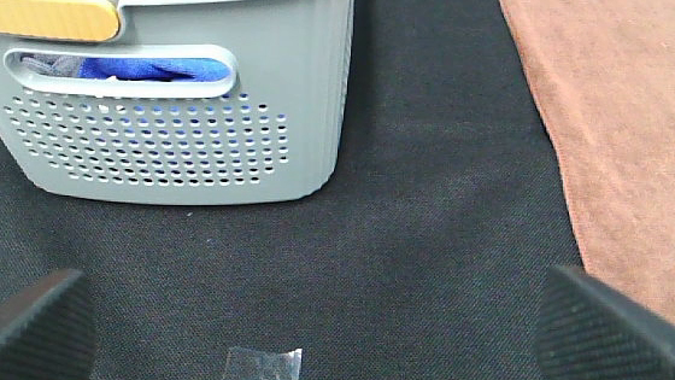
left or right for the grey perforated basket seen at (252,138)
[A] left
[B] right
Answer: A
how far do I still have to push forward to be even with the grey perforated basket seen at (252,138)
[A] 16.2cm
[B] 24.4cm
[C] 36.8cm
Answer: B
